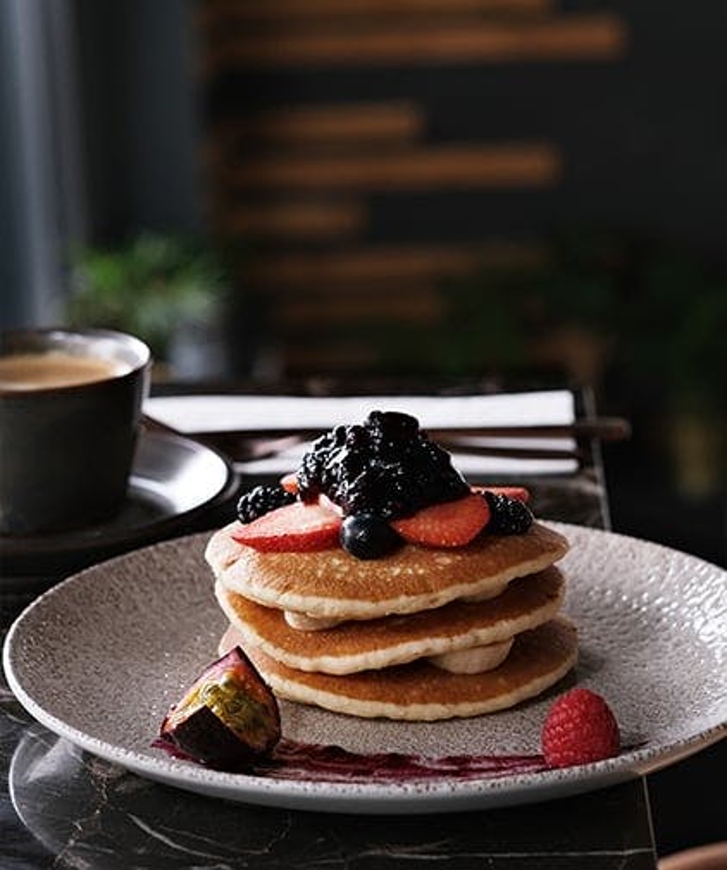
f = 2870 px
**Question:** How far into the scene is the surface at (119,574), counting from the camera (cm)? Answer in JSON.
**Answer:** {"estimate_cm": 91.6}

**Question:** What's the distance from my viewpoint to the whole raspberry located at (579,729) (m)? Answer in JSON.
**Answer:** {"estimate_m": 0.773}

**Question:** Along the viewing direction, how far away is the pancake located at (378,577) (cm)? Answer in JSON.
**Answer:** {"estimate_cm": 82.0}

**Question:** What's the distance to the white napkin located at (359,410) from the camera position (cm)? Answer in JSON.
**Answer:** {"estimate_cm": 116.0}

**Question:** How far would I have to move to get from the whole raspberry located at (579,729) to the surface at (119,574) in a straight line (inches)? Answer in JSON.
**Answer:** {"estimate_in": 7.9}

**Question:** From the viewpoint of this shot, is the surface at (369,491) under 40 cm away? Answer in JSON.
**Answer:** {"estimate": false}

